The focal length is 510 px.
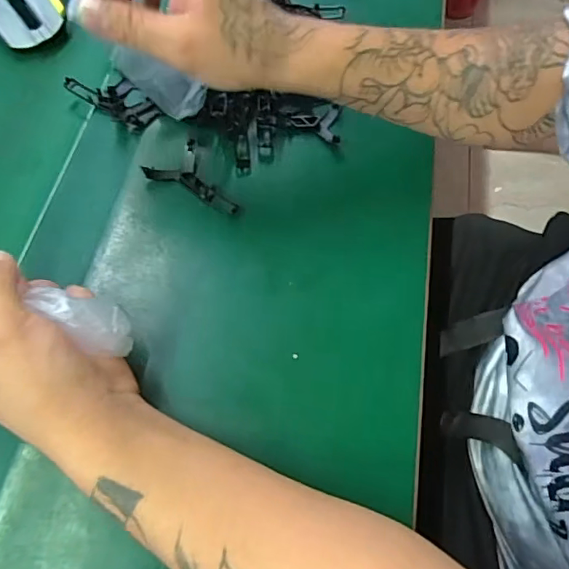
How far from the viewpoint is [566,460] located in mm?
301

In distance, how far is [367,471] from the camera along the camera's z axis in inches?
13.21

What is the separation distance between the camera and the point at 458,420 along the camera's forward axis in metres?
0.402

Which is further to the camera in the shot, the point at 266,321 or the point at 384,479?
the point at 266,321

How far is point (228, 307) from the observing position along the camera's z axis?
1.215 ft

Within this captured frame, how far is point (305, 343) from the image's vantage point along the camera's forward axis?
36.7 centimetres

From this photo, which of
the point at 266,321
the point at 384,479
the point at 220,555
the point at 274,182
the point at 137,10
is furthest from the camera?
the point at 274,182

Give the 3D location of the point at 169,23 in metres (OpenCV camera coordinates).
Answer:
(-0.067, -0.153, 0.293)

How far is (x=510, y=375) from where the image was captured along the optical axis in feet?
1.186

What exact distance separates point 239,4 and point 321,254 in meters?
0.186

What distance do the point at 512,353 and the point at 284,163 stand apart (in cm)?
23.5

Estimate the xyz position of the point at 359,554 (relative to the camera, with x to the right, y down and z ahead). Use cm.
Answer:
(3.8, 13.6, 26.5)

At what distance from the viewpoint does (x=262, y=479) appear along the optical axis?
0.282 m

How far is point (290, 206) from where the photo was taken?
1.364 ft

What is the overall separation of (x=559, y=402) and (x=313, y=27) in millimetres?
291

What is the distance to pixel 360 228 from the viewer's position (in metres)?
0.416

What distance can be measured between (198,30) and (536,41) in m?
0.230

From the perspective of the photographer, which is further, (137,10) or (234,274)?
(234,274)

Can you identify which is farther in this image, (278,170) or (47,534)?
(278,170)

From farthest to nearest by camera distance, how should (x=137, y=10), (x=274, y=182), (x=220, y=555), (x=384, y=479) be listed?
(x=274, y=182) > (x=384, y=479) > (x=137, y=10) > (x=220, y=555)

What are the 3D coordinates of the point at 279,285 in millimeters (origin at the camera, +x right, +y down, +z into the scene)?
(-3, 0, 383)

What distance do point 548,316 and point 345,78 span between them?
0.206 meters

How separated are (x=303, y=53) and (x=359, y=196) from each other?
0.139 metres
